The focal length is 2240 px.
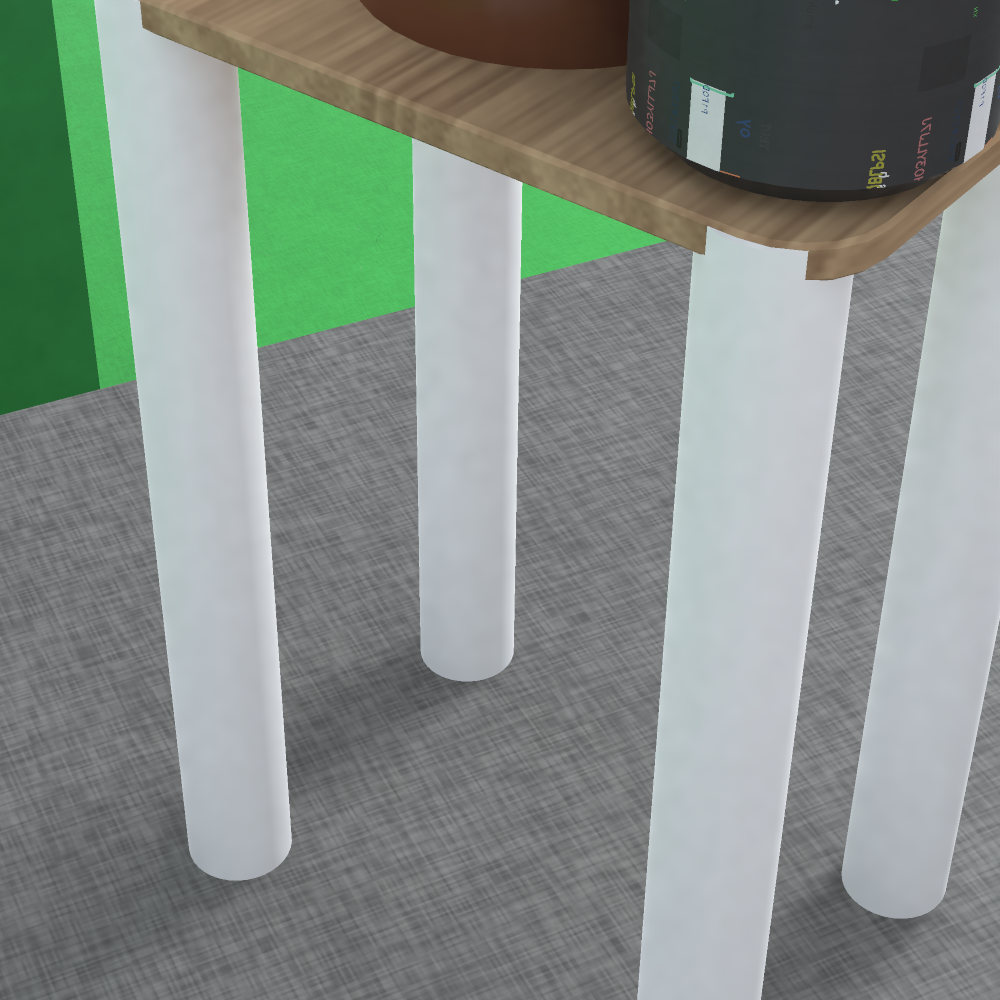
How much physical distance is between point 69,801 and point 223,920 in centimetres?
6.6

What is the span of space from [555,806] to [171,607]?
0.466 ft

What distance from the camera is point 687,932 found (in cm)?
49.9

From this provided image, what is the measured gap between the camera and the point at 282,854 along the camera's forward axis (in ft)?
2.065

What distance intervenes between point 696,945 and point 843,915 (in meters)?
0.128

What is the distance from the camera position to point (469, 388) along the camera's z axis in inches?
24.44

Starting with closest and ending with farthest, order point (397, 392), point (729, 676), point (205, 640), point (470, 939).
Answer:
point (729, 676)
point (205, 640)
point (470, 939)
point (397, 392)

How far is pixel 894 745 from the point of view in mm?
580

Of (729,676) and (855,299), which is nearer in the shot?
(729,676)

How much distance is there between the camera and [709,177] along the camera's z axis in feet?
1.326

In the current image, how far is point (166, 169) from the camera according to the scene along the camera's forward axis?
48.4cm

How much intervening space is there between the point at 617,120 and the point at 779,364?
0.058m

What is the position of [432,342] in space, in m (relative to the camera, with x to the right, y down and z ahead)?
(-0.019, -0.043, 0.615)

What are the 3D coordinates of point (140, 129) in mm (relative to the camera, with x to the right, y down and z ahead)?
(-77, -79, 479)

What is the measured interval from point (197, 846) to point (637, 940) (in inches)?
4.91

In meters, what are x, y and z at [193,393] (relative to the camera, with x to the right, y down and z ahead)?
(-0.071, -0.025, 0.521)

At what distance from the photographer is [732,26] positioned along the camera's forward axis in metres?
0.377

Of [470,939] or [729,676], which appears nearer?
[729,676]

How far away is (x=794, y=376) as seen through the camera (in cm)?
40.4

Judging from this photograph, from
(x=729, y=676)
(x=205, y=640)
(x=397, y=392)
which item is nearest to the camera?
(x=729, y=676)

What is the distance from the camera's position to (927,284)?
2.846ft

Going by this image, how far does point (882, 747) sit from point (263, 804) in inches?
6.59
